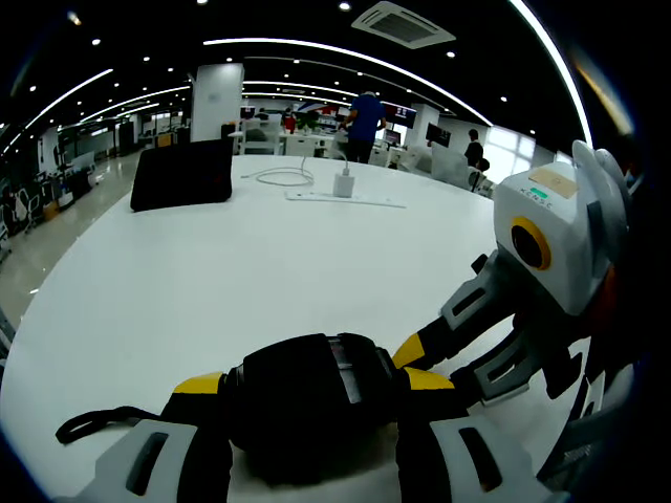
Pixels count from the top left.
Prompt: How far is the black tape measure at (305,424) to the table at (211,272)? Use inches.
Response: 8.3 inches

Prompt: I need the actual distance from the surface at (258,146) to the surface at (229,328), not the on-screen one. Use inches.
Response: 114.2 inches

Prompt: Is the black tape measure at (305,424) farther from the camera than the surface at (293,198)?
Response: no

